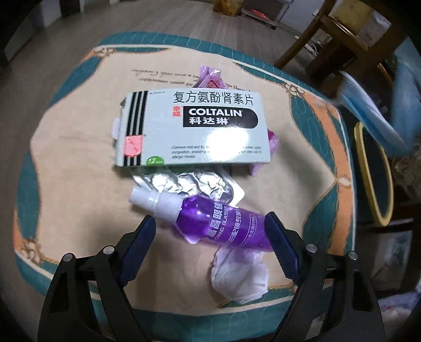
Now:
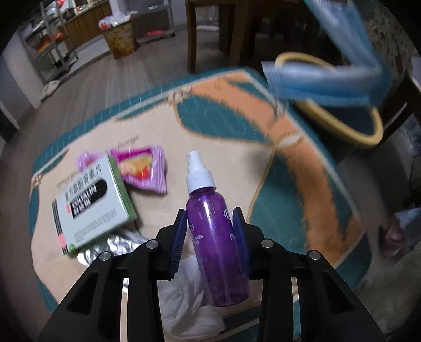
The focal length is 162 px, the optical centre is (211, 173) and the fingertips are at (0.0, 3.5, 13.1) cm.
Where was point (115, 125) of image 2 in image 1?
[234, 67]
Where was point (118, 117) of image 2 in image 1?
[239, 63]
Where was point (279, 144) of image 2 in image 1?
[339, 179]
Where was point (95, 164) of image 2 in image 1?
[244, 93]
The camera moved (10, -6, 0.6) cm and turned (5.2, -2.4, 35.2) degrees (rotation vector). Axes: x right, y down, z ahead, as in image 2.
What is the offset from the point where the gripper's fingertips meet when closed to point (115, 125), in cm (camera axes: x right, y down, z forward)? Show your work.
Same point in image 1: (234, 67)
Lens distortion: too large to triangulate
Estimated depth ≈ 21.3 cm
Right of the camera ≈ -15.0 cm
Down from the camera ≈ -7.5 cm
From the fingertips = (right, down, depth) - fingertips = (-15.0, -7.5, 21.3) - (0.0, 3.5, 13.1) = (-15.0, -11.0, 8.2) cm
Would closing now pinch that exact spot? no
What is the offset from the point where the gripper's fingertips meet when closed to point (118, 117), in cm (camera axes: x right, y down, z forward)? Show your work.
Same point in image 1: (239, 63)
Lens distortion: too large to triangulate
Estimated depth ≈ 21.9 cm
Right of the camera ≈ -14.9 cm
Down from the camera ≈ -9.1 cm
From the fingertips = (right, down, depth) - fingertips = (-14.9, -9.1, 21.9) - (0.0, 3.5, 13.1) = (-14.9, -12.6, 8.8) cm
Would closing now pinch that exact spot? no
